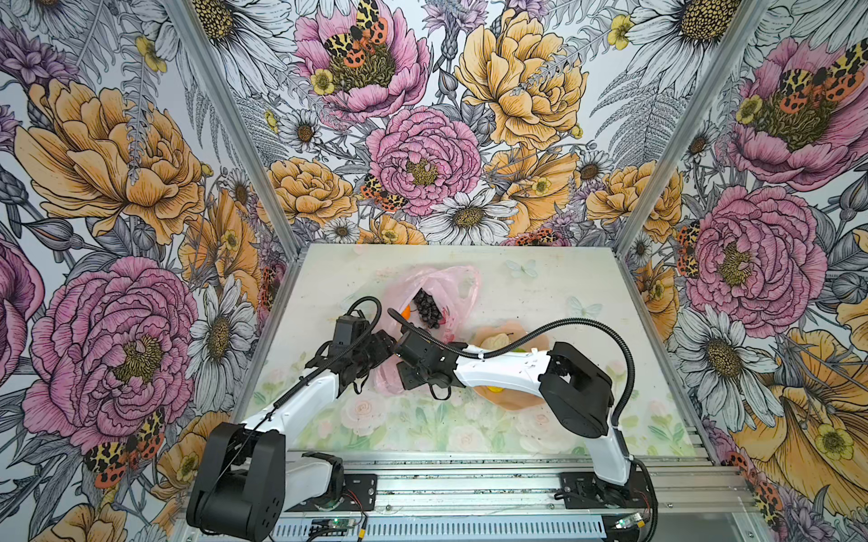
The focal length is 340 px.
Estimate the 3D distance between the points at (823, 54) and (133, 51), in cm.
123.8
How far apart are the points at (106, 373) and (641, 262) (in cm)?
138.9
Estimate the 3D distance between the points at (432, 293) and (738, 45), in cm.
92.3
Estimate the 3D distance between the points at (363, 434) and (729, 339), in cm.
90.4
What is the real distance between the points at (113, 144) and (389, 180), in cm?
62.1
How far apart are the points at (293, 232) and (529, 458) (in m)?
1.027
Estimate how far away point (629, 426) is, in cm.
85.3
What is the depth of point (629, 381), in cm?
50.8
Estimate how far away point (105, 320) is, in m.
0.573
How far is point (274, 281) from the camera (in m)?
1.148
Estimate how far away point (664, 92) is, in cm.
87.6
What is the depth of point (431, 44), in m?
0.799
